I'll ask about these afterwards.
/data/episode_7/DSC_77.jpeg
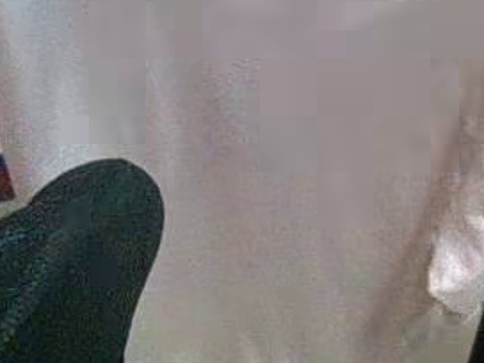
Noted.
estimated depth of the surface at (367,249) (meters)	0.499
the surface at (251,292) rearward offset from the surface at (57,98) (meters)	0.085
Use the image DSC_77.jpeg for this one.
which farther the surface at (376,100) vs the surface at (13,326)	surface at (376,100)
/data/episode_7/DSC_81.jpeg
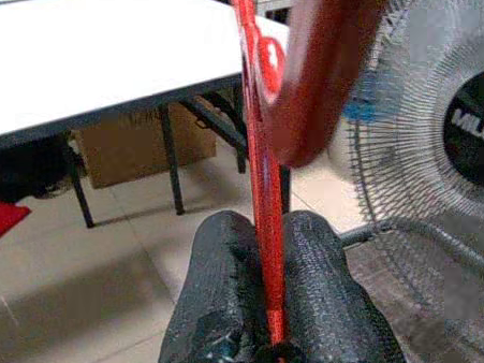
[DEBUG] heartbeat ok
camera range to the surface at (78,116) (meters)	0.519
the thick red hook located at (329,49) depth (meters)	0.049
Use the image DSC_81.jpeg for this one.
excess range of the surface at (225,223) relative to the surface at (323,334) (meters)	0.020
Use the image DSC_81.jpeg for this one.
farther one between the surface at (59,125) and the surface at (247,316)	surface at (59,125)
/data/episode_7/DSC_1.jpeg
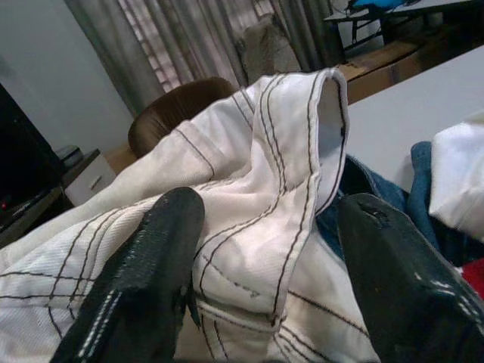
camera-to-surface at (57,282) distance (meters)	0.098
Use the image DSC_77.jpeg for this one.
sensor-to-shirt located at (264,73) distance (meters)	0.425
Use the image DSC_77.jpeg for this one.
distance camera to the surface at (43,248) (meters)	0.076
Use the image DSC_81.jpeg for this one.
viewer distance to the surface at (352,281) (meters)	0.069
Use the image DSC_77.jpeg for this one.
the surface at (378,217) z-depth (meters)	0.482
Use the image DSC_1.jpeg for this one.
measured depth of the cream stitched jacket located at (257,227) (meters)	0.100
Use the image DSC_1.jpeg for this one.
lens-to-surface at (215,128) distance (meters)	0.148
